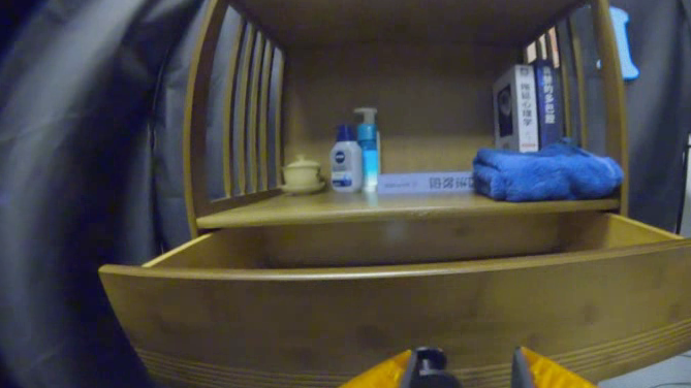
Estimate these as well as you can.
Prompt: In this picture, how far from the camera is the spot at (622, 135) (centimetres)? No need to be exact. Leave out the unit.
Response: 31

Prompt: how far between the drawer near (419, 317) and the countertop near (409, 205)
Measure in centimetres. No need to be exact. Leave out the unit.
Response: 20

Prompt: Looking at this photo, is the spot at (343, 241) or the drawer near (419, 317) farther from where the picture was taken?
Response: spot at (343, 241)

